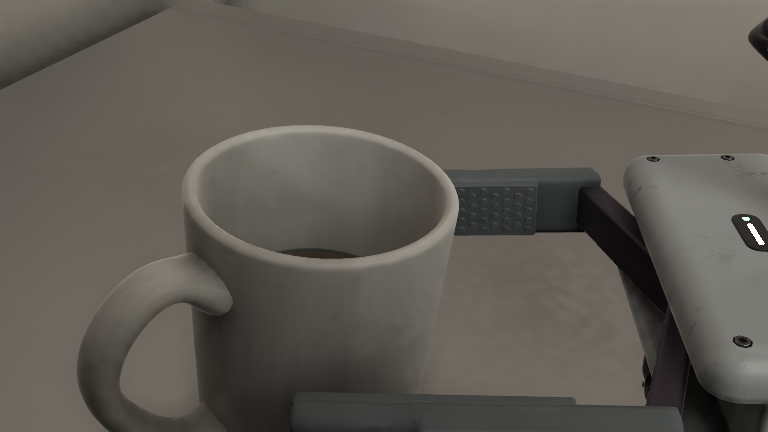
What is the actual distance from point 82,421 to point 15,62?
339 millimetres

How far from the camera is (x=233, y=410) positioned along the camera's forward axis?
0.216m

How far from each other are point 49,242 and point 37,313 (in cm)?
5.0

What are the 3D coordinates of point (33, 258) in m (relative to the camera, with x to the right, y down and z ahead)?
(-0.155, 0.019, 0.319)

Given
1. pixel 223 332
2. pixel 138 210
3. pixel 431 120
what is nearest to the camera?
pixel 223 332

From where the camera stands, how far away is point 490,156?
0.448 metres

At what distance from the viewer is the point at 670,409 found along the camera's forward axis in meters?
0.168

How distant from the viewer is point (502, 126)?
48.8 centimetres

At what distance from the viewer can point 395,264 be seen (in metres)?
0.184

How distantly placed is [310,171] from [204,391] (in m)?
0.080

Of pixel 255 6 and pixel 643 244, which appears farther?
pixel 255 6

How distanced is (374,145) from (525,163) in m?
0.224

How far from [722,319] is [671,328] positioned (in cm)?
2.2

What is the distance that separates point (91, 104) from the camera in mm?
452

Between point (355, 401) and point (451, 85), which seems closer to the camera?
point (355, 401)

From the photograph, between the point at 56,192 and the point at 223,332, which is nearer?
the point at 223,332

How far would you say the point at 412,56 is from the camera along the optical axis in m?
0.586

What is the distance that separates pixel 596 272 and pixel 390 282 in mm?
197

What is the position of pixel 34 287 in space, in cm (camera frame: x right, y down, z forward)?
(-14.7, 3.0, 30.3)

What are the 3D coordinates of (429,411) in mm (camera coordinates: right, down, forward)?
(11, 47, 173)

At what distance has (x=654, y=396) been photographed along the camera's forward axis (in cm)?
17.7

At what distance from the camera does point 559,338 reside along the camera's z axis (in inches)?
12.20

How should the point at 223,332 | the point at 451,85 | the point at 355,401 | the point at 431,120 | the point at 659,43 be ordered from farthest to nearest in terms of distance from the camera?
the point at 659,43 → the point at 451,85 → the point at 431,120 → the point at 223,332 → the point at 355,401
